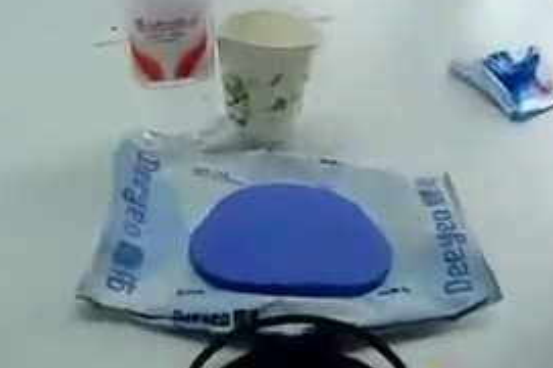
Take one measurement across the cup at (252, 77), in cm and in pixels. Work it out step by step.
Actual size ≈ 5.7 cm
Endpoints: (221, 77), (307, 77)
Apparent size = 307 - 221 = 86 px
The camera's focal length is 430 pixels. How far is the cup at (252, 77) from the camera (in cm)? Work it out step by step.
Depth = focal length · actual size / apparent size = 430 · 5.7 / 86 = 28.5 cm
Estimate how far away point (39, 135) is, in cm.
32.0
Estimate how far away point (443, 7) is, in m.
0.587
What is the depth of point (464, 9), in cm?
59.5
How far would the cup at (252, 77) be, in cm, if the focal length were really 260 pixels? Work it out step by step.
Depth = focal length · actual size / apparent size = 260 · 5.7 / 86 = 17.2 cm
